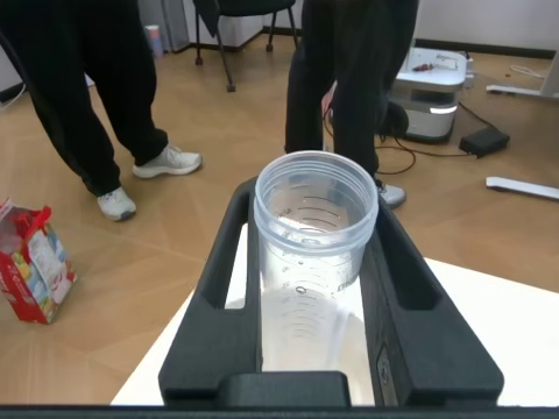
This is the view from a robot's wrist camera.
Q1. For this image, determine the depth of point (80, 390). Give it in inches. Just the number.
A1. 35.8

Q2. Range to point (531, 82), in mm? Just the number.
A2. 2263

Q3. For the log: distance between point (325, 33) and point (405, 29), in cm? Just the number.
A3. 25.7

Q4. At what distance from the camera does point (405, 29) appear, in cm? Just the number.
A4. 94.7

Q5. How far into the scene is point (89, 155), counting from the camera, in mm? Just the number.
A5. 1248

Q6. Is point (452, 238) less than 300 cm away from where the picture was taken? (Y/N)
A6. Y

